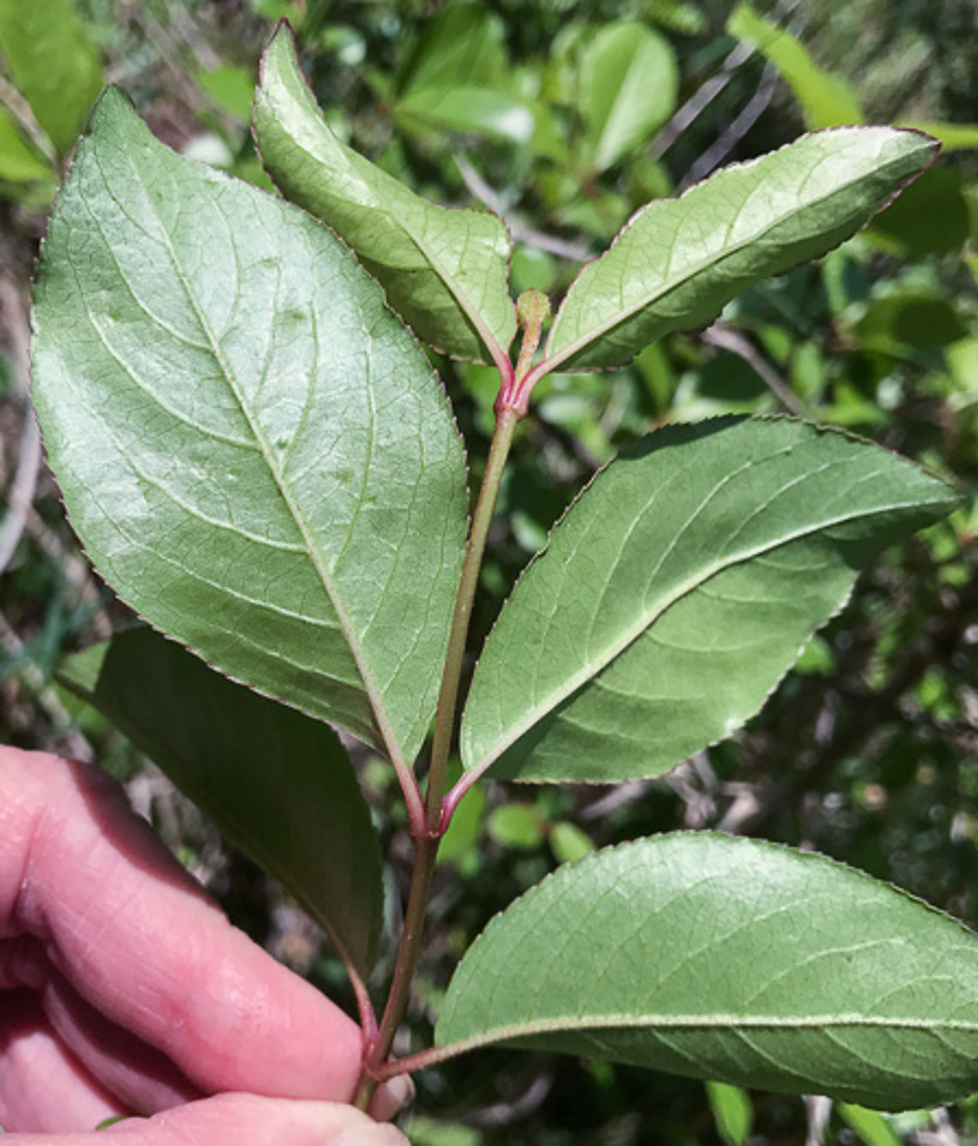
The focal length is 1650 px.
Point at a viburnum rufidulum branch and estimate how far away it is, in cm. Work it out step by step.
Location: (446, 703)
Endpoints: (367, 1103), (531, 291)
Size in pixels = sqrt((531 - 367)^2 + (1103 - 291)^2) = 828 px
True size: about 8.0 cm
Depth = focal length * true size / size in pixels = 1650 * 8.0 / 828 = 15.9 cm
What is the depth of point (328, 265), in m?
0.147
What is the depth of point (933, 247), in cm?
21.9
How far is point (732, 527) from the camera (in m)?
0.158
